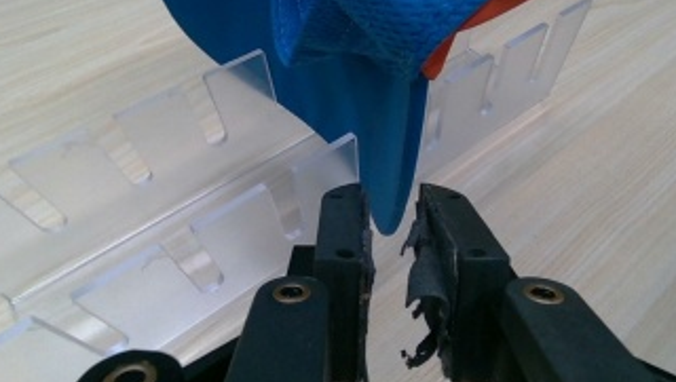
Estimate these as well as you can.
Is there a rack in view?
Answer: yes
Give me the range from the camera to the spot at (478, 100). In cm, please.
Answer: 22.4
